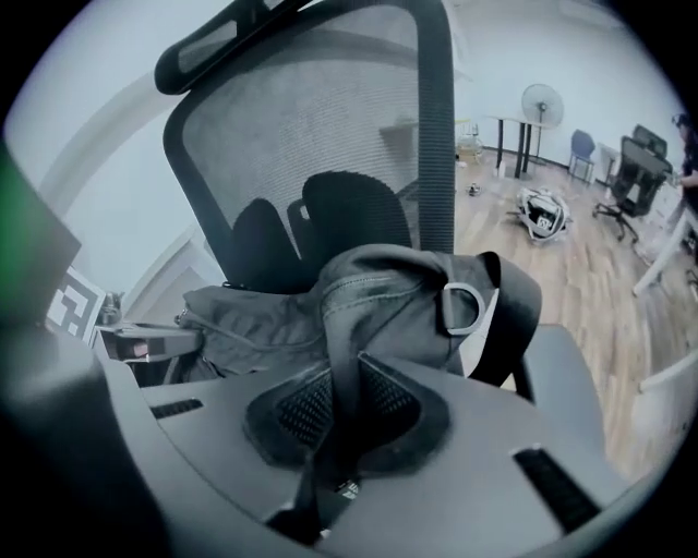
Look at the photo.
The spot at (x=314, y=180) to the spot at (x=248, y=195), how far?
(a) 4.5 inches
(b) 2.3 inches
(a)
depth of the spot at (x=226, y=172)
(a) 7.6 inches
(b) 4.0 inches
(a)
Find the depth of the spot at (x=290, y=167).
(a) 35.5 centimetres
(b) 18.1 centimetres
(b)
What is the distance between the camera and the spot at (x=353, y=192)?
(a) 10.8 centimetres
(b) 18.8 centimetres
(b)
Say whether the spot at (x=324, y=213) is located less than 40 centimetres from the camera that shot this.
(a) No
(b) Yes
(b)
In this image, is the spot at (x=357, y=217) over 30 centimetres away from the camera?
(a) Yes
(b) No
(b)
